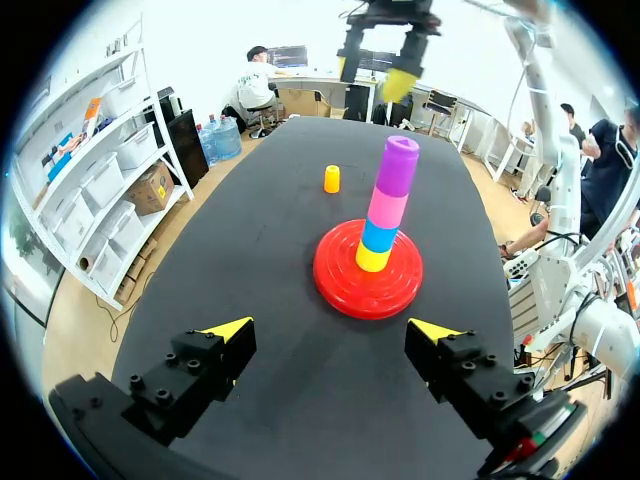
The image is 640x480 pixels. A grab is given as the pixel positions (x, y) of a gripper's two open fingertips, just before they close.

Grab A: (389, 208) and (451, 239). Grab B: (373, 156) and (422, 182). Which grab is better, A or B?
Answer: B

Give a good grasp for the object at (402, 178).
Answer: [[369, 162], [423, 180]]

